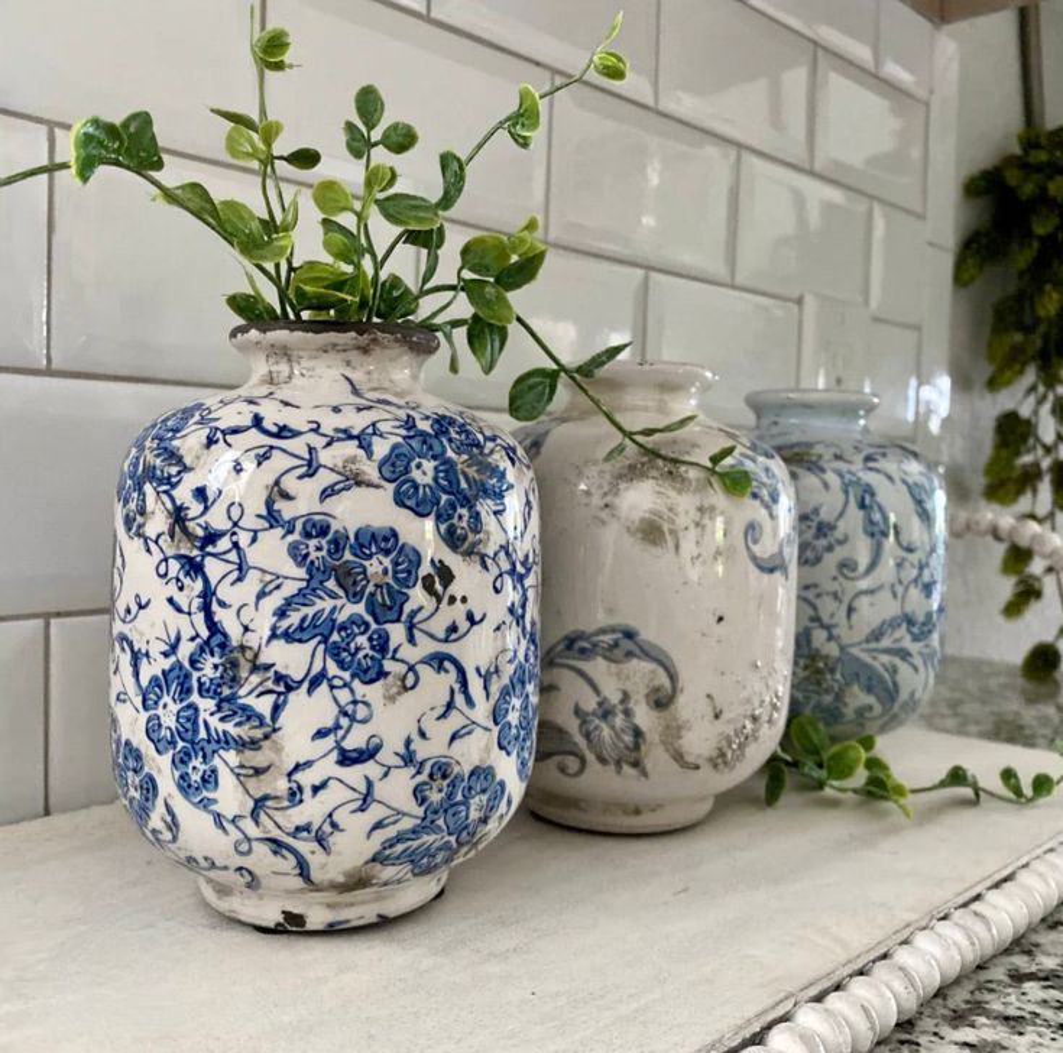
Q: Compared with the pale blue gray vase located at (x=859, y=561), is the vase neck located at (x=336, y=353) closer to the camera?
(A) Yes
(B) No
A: A
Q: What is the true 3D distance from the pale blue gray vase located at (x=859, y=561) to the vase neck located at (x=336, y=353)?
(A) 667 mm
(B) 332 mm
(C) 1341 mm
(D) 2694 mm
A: B
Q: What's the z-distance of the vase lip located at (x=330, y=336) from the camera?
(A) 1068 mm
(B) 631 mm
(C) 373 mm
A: B
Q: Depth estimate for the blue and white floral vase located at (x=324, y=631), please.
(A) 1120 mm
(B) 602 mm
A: B
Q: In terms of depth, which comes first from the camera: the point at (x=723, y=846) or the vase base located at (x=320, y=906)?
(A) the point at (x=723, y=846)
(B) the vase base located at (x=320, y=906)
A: B
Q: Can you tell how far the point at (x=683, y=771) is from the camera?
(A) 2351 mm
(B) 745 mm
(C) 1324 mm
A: B
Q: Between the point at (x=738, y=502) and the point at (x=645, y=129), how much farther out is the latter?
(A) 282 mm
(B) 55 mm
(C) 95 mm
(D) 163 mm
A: A
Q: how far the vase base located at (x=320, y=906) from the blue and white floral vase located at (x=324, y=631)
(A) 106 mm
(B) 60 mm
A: A
